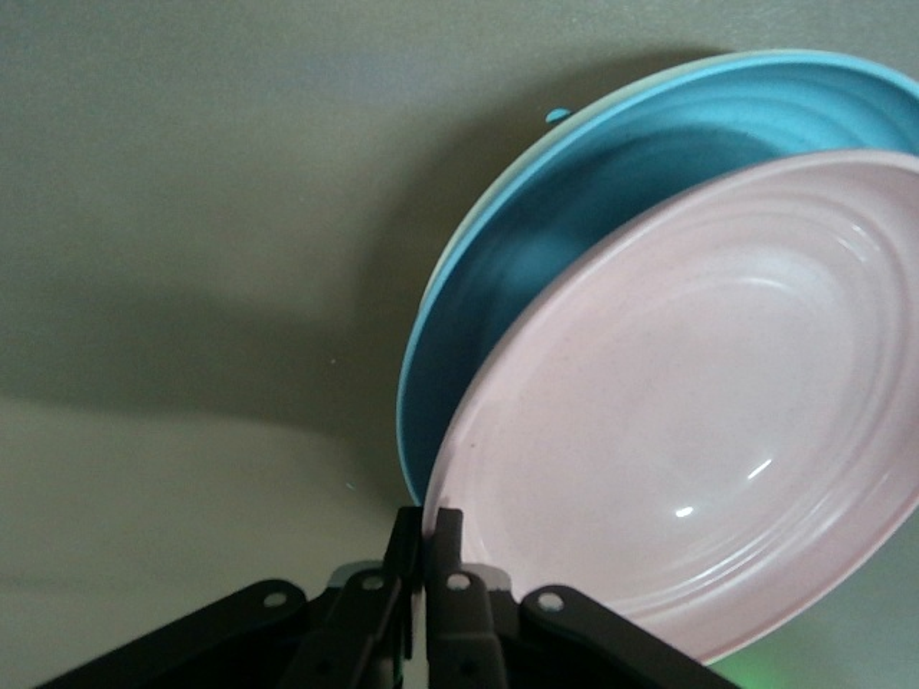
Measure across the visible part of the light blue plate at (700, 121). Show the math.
Actual size ~ 15.4 cm
Edges: (401, 374), (854, 58)
Size in the image = sqrt((854 - 401)**2 + (374 - 58)**2) = 552 px
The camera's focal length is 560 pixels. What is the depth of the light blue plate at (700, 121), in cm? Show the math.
Depth = focal length * actual size / size in the image = 560 * 15.4 / 552 = 15.6 cm
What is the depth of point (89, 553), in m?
0.23
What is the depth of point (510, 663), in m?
0.11
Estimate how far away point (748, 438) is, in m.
0.20
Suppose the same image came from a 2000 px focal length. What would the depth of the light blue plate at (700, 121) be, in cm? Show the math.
Depth = focal length * actual size / size in the image = 2000 * 15.4 / 552 = 55.8 cm
